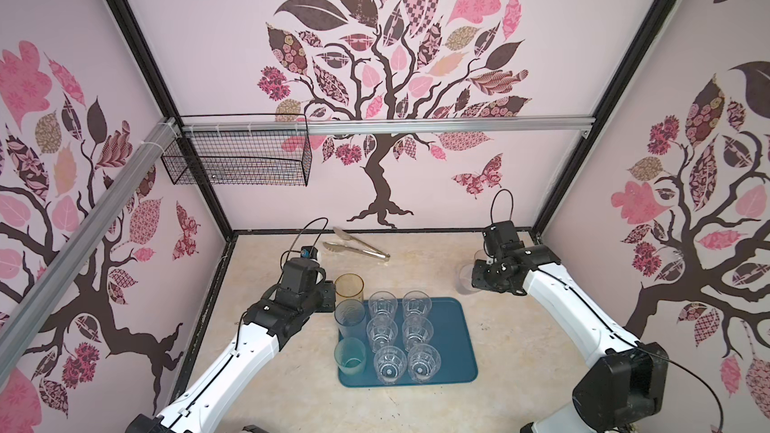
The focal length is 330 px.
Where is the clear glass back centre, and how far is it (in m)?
(424, 361), 0.898 m
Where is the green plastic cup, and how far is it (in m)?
(350, 353), 0.868 m
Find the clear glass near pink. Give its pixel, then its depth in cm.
(382, 304), 101.1 cm
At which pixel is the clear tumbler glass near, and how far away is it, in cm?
(415, 330), 94.5 cm
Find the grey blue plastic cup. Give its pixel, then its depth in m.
(349, 315), 0.921 m
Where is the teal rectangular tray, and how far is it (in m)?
(416, 340), 0.940 m
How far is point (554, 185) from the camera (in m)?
1.13
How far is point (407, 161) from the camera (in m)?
1.06
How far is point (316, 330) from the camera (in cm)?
97.9
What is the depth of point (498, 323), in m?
1.00
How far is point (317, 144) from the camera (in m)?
1.01
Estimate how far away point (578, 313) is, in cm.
49.6
